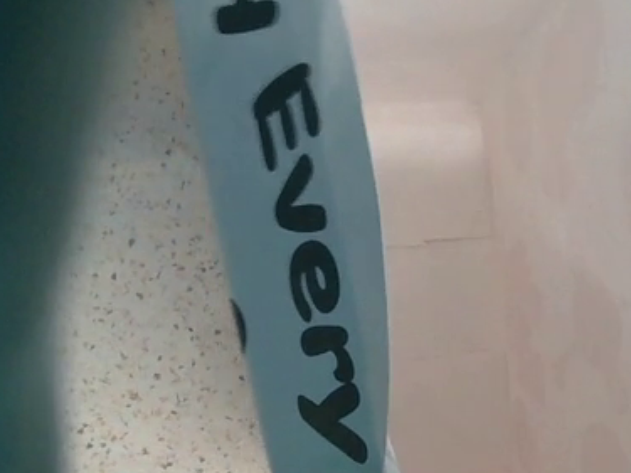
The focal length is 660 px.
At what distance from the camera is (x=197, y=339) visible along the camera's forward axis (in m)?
0.333

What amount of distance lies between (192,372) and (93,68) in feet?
0.524

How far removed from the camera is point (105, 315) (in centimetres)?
33.0

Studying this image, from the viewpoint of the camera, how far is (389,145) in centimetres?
32.4

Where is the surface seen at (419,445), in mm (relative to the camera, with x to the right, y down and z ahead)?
(55, 109, 333)

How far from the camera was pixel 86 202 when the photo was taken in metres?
0.337

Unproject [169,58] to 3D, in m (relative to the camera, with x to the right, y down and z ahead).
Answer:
(-0.074, -0.091, 0.354)

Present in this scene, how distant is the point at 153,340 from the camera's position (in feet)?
1.085

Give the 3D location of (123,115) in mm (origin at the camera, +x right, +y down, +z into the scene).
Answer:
(-96, -60, 346)

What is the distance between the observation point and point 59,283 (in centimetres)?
32.9

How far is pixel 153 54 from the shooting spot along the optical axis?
13.89 inches

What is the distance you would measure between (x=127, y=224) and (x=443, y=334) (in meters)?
0.170

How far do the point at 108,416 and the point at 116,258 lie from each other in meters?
0.077

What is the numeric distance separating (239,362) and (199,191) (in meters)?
0.090

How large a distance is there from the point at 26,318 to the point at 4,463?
0.223 feet

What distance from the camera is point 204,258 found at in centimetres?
34.0

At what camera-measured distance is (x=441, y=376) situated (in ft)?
1.111
